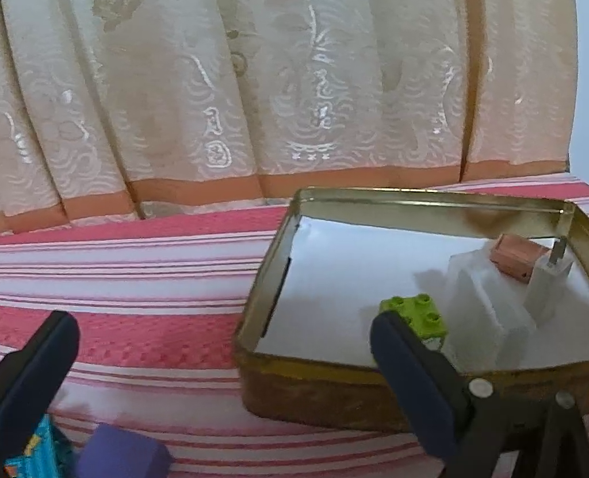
Between the point at (209, 463) and the cream curtain @ (176, 22), the more distant from the lens is the cream curtain @ (176, 22).
For the point at (406, 158) versus the point at (427, 17), the deeper object is the point at (406, 158).
Between the pink-and-white striped cloth @ (130, 258) and the cream curtain @ (176, 22), the distance is 23.7 cm.
In this image, the depth of the pink-and-white striped cloth @ (130, 258) is roughly 31.5 cm.
The estimated depth of the point at (214, 180) from the camera is 38.0 cm.
